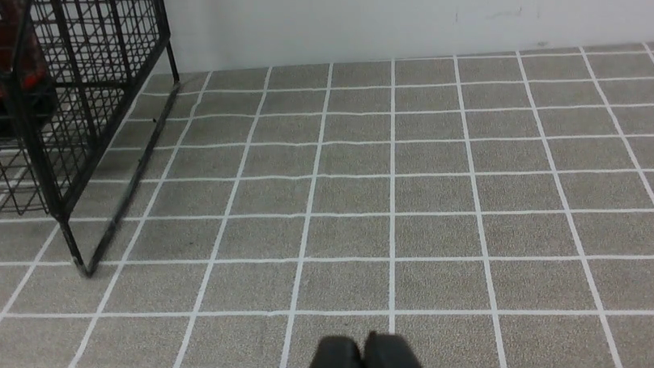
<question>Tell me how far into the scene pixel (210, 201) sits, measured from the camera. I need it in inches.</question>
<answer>approx. 18.0 in</answer>
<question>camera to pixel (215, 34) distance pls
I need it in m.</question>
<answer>approx. 0.596 m</answer>
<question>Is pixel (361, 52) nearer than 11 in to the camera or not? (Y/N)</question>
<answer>N</answer>
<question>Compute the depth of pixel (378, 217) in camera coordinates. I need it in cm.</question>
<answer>approx. 43.0 cm</answer>
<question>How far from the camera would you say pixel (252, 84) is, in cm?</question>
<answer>approx. 58.9 cm</answer>
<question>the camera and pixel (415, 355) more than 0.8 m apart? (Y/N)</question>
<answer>N</answer>
